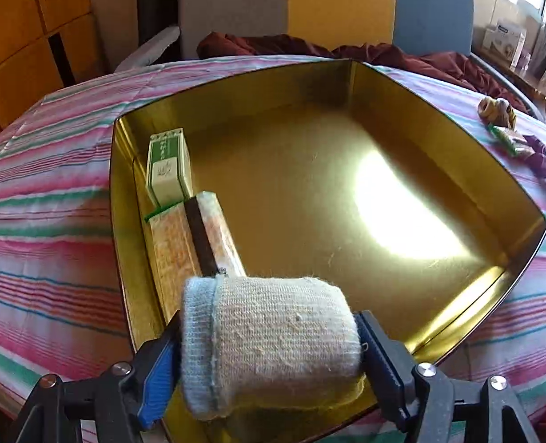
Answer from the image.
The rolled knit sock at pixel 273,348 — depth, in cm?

8.5 cm

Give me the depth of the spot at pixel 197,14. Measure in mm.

730 mm

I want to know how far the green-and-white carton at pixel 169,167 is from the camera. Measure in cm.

19.2 cm

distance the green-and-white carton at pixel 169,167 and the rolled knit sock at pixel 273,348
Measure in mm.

156 mm

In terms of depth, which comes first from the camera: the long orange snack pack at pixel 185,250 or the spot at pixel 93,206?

the long orange snack pack at pixel 185,250

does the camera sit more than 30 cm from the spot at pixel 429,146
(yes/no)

no

